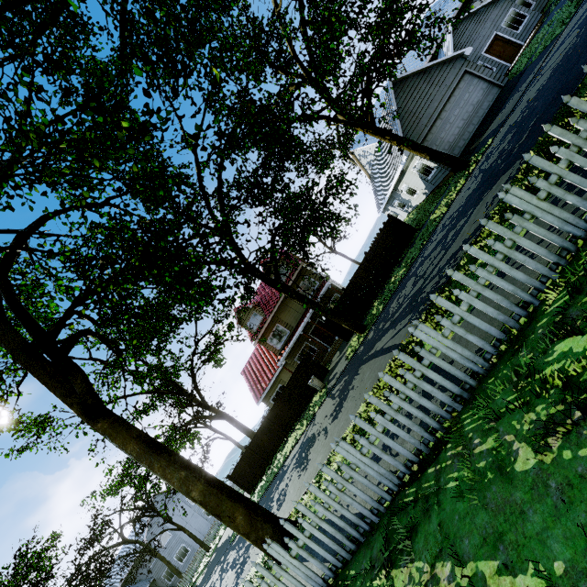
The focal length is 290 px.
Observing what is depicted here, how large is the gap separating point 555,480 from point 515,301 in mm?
2655

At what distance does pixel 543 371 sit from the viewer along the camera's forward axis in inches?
114

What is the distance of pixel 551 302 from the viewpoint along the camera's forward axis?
3.39 meters

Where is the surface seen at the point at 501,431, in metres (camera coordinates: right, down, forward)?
(2.08, 1.38, 2.94)

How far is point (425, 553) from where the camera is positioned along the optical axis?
2936 mm

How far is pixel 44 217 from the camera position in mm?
13023

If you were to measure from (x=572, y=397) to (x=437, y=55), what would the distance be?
32614 mm

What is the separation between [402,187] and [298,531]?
25.7 meters

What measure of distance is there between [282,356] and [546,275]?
2165 centimetres

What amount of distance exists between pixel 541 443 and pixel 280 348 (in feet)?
79.9

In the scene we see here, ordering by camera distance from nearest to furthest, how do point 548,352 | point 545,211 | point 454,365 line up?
point 548,352 < point 545,211 < point 454,365

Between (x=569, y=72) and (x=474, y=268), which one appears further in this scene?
(x=569, y=72)

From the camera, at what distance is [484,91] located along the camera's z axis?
58.1ft

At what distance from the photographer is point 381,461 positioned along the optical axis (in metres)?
5.17

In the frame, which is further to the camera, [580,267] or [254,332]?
[254,332]

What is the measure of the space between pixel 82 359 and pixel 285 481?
15.6 metres

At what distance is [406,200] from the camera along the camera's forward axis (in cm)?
2728

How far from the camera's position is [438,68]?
1802 cm

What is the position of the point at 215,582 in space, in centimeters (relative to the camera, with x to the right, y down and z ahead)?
(-401, 1479, 1500)

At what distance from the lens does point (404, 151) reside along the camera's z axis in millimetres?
18375

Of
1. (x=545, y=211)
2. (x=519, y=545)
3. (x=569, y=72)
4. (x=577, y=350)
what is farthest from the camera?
(x=569, y=72)

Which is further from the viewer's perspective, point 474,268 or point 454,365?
point 454,365

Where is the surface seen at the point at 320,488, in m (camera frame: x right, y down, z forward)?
(0.71, 5.12, 7.71)
